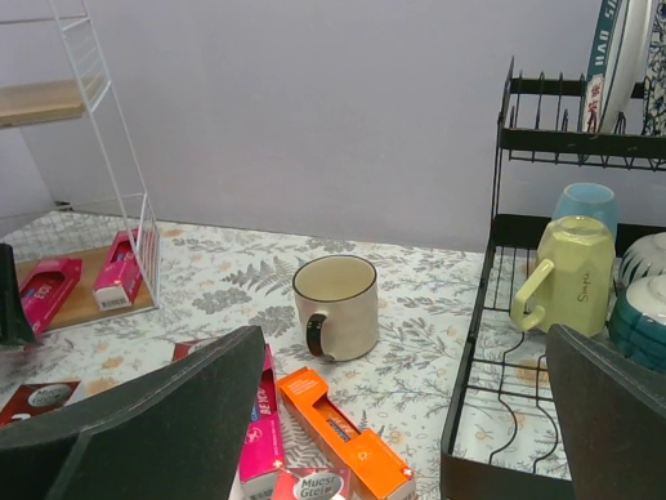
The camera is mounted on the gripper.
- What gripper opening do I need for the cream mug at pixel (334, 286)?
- 81 mm
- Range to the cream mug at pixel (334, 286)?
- 561 mm
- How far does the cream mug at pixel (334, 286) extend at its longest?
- 116 mm
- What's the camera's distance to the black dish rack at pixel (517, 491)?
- 359 mm
